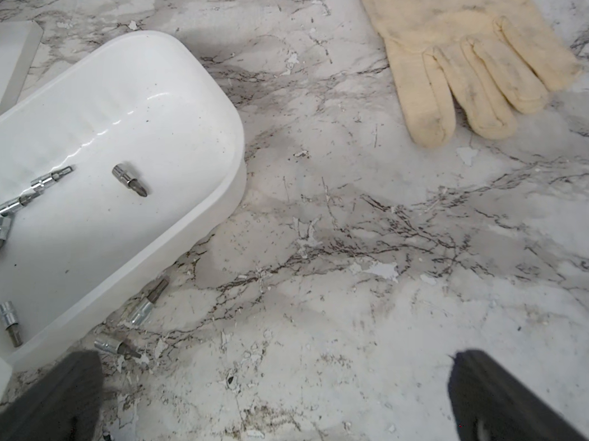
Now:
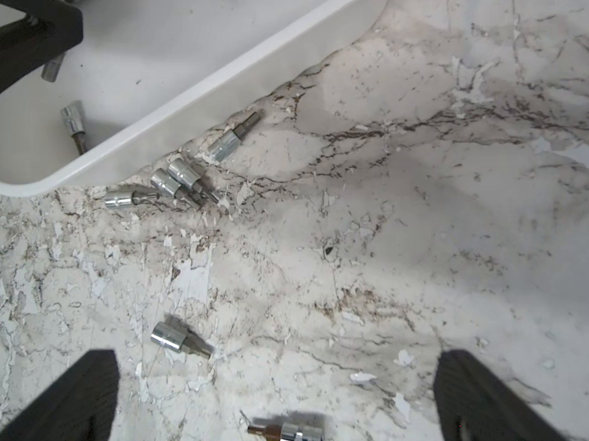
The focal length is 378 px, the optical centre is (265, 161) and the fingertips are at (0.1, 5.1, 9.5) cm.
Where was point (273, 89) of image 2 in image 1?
[176, 259]
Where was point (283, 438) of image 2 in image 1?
out of view
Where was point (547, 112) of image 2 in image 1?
[354, 245]
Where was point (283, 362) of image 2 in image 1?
out of view
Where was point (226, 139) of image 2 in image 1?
[142, 305]
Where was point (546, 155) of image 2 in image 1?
[359, 274]
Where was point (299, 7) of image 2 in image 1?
[189, 197]
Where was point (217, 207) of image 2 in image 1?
[139, 365]
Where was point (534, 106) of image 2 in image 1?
[346, 243]
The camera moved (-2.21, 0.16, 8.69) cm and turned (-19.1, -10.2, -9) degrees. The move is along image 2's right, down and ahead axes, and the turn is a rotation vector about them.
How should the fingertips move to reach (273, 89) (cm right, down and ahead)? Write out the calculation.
In image 1: (176, 259)
Lens distortion: small, but non-square pixels can throw off triangulation
Depth ~ 20.7 cm
Right of the camera ~ 0.4 cm
Down from the camera ~ -3.7 cm
From the fingertips = (right, down, depth) - fingertips = (0.4, -3.7, 20.7) - (0.1, 5.1, 9.5) = (0.3, -8.8, 11.2) cm
Would the fingertips close on that exact spot? no
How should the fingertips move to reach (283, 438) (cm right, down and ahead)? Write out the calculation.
In image 1: out of view, so can't triangulate
Depth ~ 18.2 cm
Right of the camera ~ 0.8 cm
Down from the camera ~ 12.5 cm
From the fingertips = (right, down, depth) - fingertips = (0.8, 12.5, 18.2) - (0.1, 5.1, 9.5) = (0.7, 7.4, 8.7) cm
Would the fingertips close on that exact spot? no
